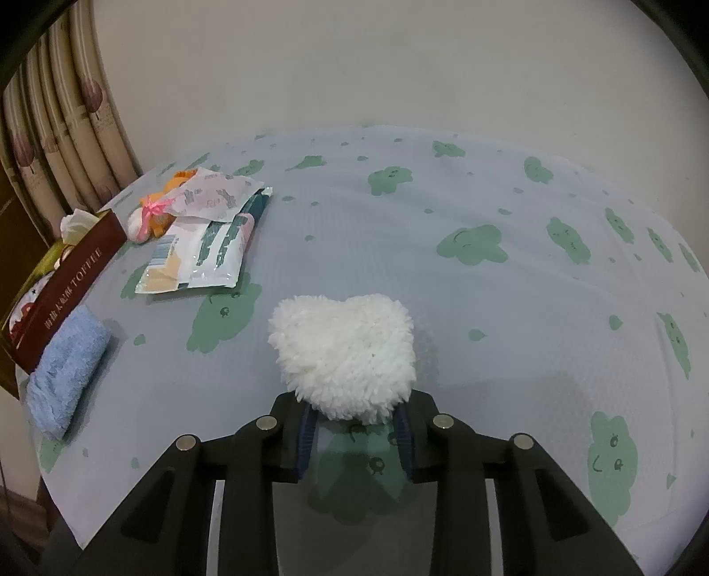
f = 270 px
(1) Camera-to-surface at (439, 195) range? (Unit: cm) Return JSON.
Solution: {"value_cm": 22.4}
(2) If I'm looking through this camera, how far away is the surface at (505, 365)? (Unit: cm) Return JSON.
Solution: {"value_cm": 11.7}
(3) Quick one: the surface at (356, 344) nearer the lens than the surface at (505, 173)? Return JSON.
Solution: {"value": true}
